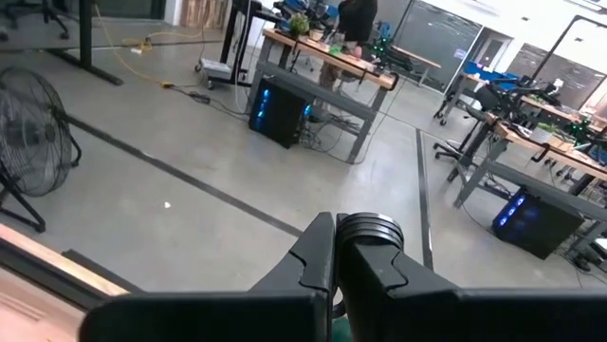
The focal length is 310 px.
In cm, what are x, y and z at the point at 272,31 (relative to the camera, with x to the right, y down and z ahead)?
(-33.1, -124.3, 274.3)

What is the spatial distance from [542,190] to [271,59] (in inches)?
111.69

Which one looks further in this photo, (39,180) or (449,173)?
(449,173)

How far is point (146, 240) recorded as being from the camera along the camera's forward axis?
1.485 meters

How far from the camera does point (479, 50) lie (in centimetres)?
443.5

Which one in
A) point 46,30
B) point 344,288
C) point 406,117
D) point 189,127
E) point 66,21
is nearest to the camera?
point 344,288

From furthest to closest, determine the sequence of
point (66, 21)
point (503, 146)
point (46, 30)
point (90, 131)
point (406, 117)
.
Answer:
point (406, 117)
point (66, 21)
point (46, 30)
point (503, 146)
point (90, 131)

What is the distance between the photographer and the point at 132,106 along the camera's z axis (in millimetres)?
2469

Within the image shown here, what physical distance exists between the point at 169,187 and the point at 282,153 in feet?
3.599

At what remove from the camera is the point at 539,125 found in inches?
109.27

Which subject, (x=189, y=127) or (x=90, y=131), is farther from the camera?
(x=189, y=127)

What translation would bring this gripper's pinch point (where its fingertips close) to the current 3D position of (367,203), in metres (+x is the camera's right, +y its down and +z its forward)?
(0.466, 0.254, 2.414)

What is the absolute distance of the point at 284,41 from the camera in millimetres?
2734

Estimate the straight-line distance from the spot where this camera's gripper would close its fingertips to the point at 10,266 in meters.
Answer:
0.458

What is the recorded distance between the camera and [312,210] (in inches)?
85.48

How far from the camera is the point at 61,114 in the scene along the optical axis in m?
1.491

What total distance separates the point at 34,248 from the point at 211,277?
113.8 cm

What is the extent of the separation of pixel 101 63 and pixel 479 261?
12.472 ft

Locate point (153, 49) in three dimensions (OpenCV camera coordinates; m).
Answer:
(-1.911, -1.472, 3.715)

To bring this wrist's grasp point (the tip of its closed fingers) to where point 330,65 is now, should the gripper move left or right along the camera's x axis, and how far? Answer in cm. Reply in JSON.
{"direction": "right", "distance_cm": 18.7}

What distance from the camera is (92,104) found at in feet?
7.500

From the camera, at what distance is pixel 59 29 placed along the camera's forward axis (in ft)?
10.260

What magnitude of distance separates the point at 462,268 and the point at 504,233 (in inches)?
36.97

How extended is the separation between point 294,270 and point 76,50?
12.359ft

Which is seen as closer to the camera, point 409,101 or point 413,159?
point 413,159

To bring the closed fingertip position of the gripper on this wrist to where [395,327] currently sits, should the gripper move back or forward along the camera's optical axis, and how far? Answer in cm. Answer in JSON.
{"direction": "back", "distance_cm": 5.5}

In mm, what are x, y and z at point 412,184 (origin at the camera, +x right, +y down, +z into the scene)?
(1053, 146, 3147)
